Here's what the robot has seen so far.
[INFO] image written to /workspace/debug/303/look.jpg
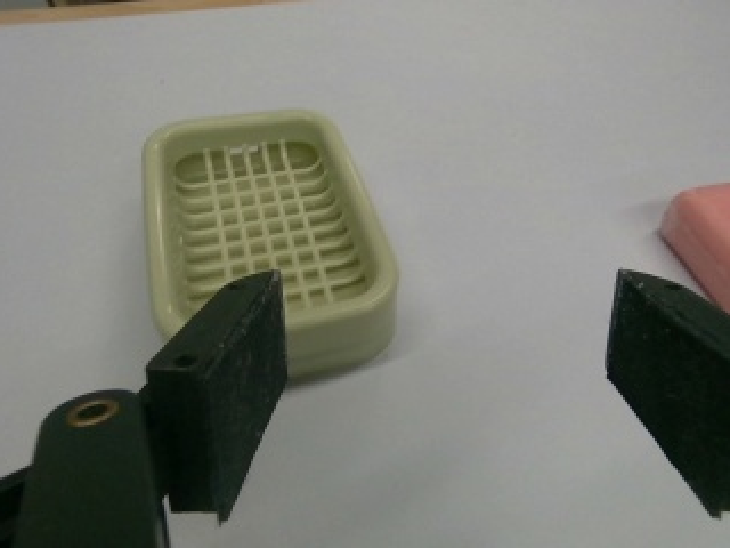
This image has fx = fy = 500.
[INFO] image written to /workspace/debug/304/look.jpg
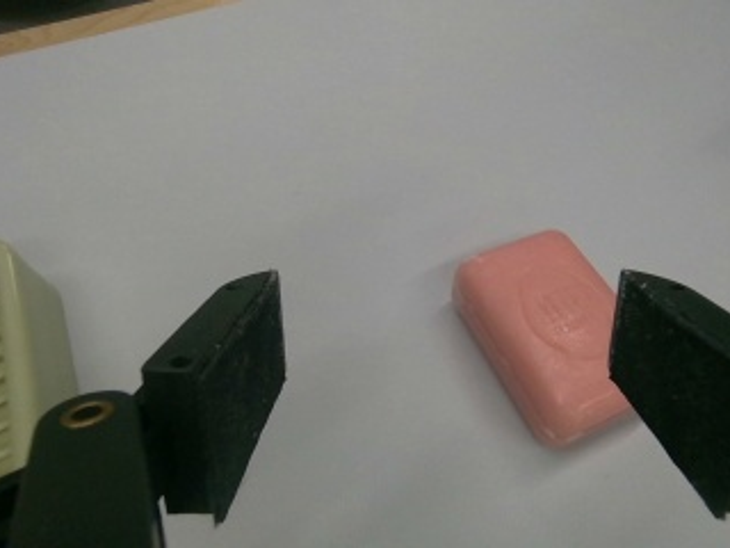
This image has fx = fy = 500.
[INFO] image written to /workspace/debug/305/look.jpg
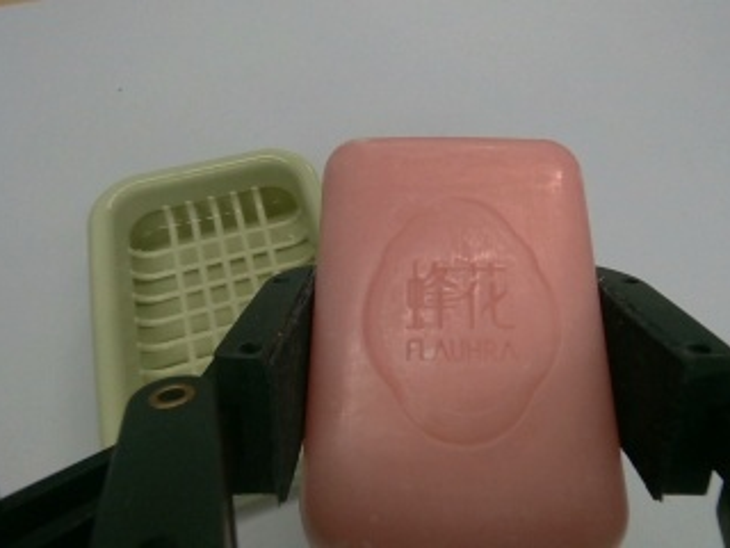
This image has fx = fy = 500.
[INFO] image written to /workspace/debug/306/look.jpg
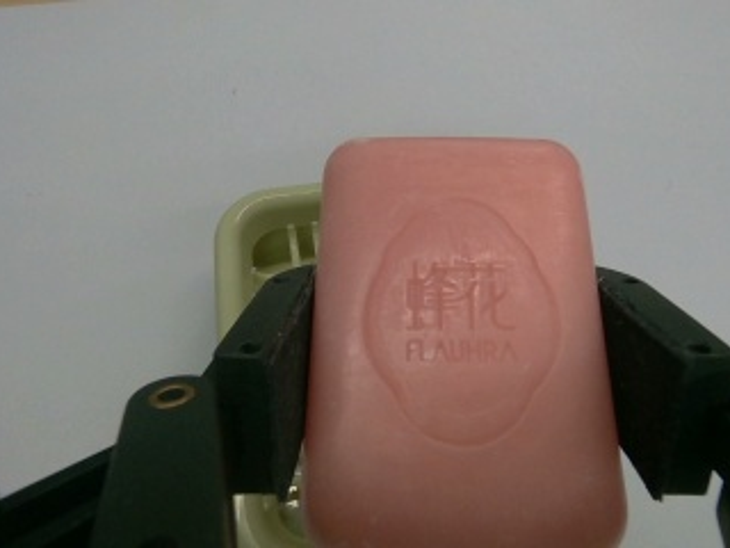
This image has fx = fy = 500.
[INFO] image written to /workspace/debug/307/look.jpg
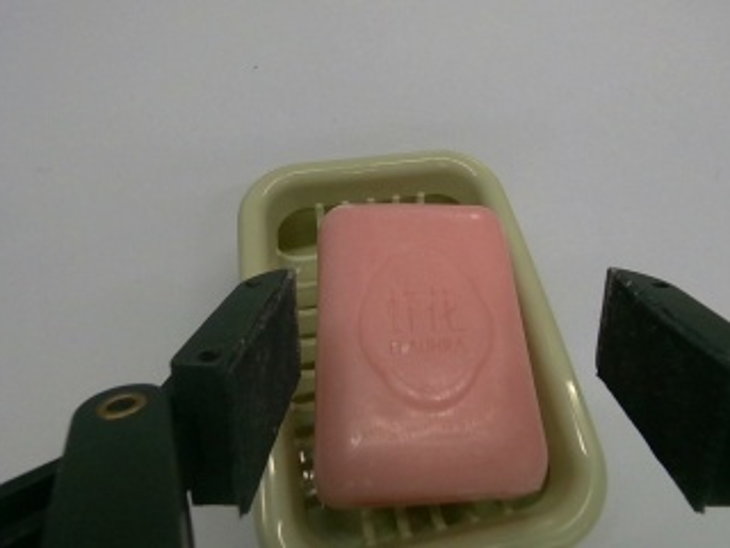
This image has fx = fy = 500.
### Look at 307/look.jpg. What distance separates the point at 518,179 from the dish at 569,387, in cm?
10.4 cm

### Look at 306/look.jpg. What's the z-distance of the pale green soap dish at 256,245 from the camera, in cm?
17.9 cm.

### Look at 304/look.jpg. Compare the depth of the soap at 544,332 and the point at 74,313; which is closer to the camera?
That would be the soap at 544,332.

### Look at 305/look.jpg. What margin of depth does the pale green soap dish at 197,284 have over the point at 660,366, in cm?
The pale green soap dish at 197,284 is farther by 12.3 cm.

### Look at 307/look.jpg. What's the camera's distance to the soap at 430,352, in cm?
Depth: 11.6 cm.

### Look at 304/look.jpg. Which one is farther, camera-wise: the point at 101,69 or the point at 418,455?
The point at 101,69 is further away.

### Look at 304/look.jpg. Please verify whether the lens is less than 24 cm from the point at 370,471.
yes

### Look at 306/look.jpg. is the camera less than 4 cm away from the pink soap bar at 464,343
no

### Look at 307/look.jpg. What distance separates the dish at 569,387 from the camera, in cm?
About 13.0 cm from the camera.

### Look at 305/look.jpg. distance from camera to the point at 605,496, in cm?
I'd estimate 7.1 cm.

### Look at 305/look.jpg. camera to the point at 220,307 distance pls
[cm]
The point at 220,307 sits about 18.7 cm away.

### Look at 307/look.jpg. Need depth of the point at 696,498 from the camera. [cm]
It's 6.9 cm away.

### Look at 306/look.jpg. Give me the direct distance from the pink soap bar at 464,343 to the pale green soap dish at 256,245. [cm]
roughly 11.6 cm

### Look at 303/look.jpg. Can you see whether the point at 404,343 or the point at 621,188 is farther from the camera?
Farther: the point at 621,188

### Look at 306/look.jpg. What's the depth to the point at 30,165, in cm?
I'd estimate 22.2 cm.

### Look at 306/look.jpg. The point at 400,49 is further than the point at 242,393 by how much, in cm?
Something like 19.6 cm.

